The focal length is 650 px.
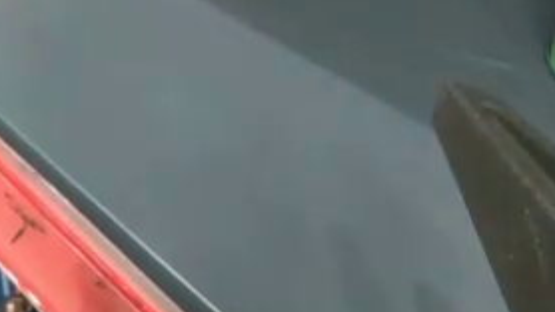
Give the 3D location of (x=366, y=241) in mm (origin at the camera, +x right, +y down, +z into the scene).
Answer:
(31, 30, 255)

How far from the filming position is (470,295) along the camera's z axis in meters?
0.248

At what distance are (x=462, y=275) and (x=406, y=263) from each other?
0.062 ft

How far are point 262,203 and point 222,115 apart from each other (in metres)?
0.048

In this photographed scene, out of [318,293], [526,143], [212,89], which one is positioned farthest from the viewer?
[212,89]

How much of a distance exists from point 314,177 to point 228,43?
0.086 metres

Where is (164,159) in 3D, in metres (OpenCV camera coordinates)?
(-0.046, 0.001, 0.264)

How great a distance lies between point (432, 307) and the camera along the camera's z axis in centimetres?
24.1

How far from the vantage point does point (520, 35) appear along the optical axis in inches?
13.92

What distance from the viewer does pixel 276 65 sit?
31.1 cm

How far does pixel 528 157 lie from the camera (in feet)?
0.364

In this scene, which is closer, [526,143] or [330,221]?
[526,143]

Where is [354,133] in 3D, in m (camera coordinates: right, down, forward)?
(0.031, -0.010, 0.291)

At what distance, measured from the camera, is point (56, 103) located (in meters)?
0.274

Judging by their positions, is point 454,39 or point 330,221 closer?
point 330,221

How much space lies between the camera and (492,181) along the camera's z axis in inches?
4.49

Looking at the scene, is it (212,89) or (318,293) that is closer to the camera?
(318,293)

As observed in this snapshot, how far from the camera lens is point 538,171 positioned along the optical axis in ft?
0.355

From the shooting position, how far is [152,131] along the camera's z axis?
0.273 meters

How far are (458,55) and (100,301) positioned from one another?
0.667 feet

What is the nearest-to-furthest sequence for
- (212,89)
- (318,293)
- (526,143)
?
(526,143) → (318,293) → (212,89)

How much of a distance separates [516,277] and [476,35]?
0.258 metres

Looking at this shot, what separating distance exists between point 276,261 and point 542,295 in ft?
0.476
